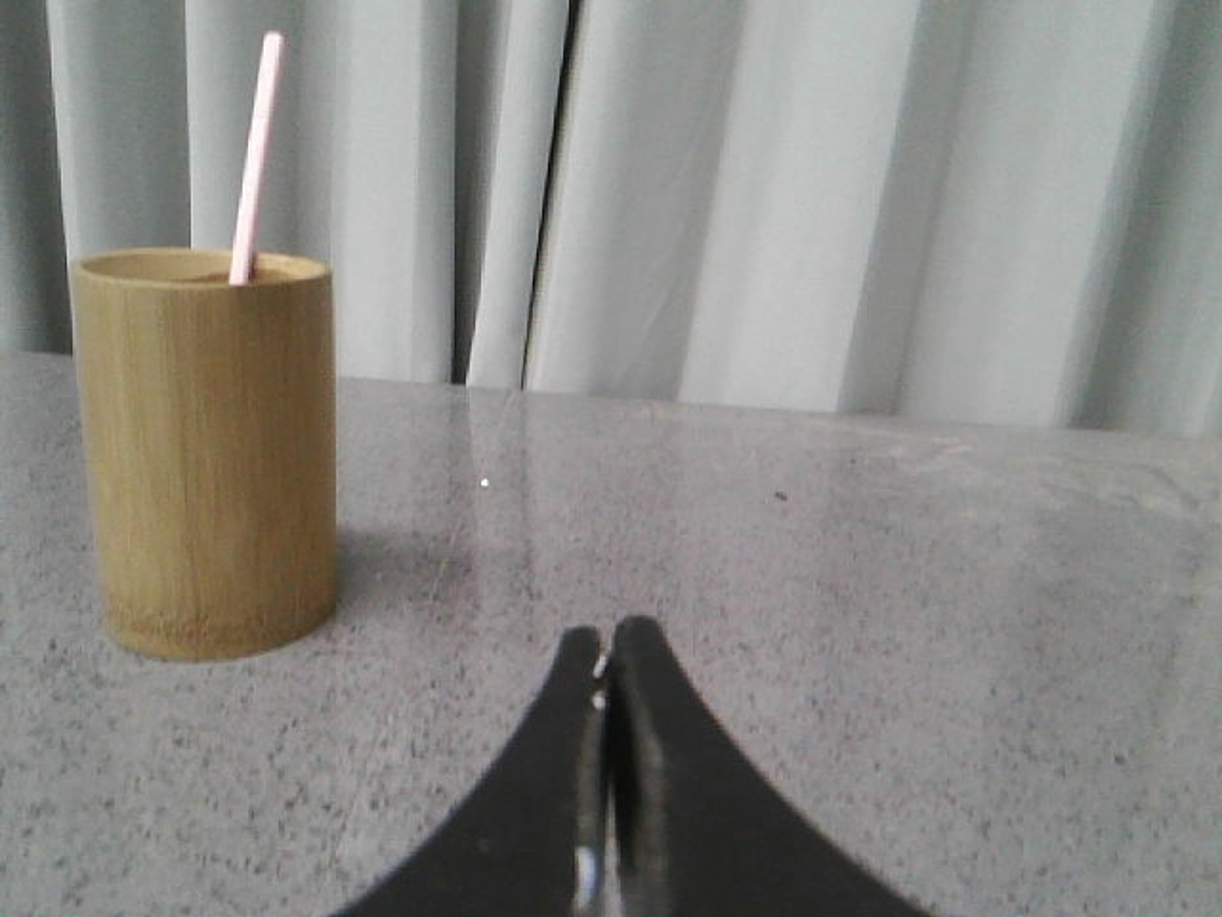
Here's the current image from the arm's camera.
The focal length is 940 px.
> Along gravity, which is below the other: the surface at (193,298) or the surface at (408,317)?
It's the surface at (408,317).
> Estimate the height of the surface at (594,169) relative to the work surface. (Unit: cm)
It's 15.9 centimeters up.
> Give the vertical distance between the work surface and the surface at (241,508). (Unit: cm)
Its height is 5.6 centimeters.
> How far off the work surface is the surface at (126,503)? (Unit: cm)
It's 5.7 centimeters up.
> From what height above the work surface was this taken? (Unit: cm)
The camera is at 17.7 centimeters.
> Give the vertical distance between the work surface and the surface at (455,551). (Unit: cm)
It's 0.0 centimeters up.
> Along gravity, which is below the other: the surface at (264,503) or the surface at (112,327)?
It's the surface at (264,503).
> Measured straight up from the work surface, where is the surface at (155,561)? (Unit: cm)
It's 3.8 centimeters up.
